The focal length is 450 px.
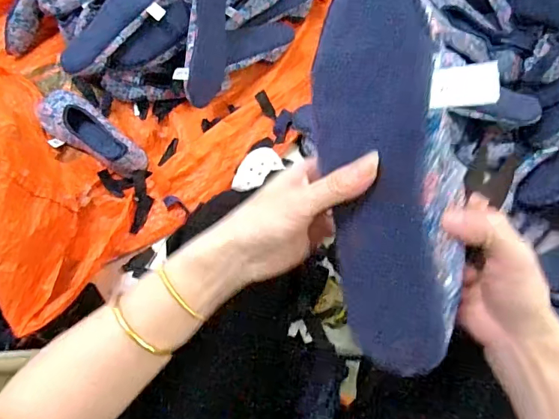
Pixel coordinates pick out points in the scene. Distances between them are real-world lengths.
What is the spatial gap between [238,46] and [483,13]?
1.632 ft

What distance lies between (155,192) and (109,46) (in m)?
0.291

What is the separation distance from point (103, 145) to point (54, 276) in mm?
260

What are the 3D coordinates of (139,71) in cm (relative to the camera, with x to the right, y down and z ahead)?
(-28.0, -27.5, 85.0)

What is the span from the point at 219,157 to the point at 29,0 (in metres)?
0.539

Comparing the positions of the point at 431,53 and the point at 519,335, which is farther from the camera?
the point at 519,335

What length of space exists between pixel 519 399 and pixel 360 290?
131mm

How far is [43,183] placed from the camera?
2.458 feet

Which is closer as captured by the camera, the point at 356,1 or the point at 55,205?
the point at 356,1

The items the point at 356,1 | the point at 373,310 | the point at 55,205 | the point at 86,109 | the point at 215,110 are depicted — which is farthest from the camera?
the point at 215,110

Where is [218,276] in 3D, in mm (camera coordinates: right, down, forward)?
(-44, 46, 325)

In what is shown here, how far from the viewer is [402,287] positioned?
310 millimetres

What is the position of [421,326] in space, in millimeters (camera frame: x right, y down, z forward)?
(89, 72, 309)

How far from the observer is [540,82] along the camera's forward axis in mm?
833

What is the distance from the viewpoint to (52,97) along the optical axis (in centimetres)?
83.7

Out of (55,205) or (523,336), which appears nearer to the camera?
(523,336)

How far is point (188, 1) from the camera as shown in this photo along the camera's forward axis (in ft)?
2.534

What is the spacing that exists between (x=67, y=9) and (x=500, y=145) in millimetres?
902

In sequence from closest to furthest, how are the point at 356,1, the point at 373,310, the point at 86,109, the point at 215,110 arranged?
the point at 356,1 < the point at 373,310 < the point at 86,109 < the point at 215,110

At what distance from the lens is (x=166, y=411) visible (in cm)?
43.3

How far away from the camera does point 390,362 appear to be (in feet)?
1.044

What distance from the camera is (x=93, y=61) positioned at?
795mm

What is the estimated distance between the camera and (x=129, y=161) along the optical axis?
0.824 meters
